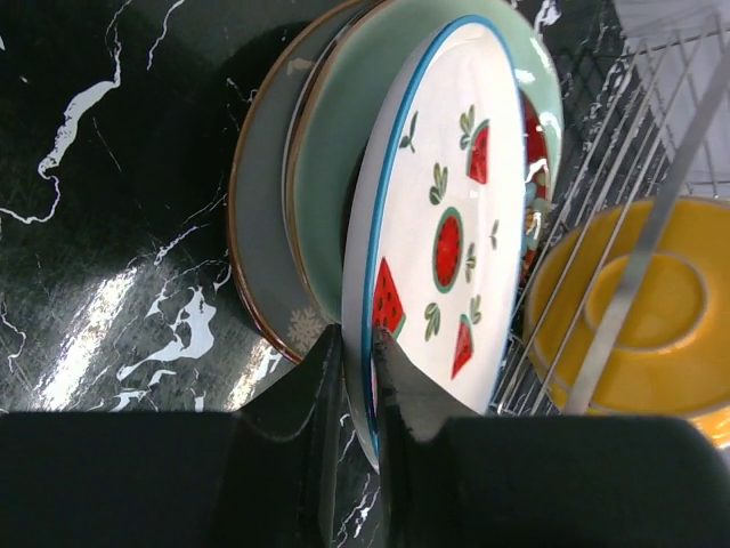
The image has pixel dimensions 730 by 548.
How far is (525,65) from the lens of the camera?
0.229 metres

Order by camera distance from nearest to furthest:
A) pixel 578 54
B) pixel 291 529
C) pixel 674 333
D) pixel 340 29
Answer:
pixel 291 529 < pixel 340 29 < pixel 674 333 < pixel 578 54

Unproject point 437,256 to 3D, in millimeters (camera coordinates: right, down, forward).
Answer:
(32, -10, 201)

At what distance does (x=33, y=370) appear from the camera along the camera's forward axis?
0.194 metres

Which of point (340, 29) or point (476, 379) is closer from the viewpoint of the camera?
point (340, 29)

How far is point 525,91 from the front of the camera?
233 millimetres

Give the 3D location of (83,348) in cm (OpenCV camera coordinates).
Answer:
(-13.1, 3.3, 20.4)

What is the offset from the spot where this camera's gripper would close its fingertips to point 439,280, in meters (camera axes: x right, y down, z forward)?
(0.036, -0.018, 0.060)

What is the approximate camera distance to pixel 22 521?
0.097 ft

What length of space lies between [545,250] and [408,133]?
0.952ft

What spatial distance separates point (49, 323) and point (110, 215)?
0.054 meters

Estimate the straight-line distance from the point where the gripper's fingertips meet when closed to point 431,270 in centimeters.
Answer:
6.3

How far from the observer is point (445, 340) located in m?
0.232

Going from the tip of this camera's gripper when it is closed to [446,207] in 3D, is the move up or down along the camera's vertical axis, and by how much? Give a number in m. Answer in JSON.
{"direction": "up", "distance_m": 0.051}

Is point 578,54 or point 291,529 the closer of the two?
point 291,529

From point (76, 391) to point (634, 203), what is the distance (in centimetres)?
38.7

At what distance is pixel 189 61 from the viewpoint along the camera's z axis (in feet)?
0.664

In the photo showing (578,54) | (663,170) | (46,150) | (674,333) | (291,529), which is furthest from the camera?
(663,170)

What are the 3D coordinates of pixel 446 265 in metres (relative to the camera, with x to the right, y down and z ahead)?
(0.038, -0.006, 0.212)

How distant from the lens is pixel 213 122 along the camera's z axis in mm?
215

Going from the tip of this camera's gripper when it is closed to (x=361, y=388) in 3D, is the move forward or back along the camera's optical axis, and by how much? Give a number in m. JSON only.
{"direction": "back", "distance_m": 0.025}

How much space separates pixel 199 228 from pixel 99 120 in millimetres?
63

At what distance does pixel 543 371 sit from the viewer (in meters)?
0.340

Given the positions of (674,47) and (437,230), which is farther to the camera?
(674,47)

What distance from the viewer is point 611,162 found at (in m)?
0.480

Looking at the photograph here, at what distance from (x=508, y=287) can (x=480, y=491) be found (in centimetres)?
24.9

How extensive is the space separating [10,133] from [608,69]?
0.478m
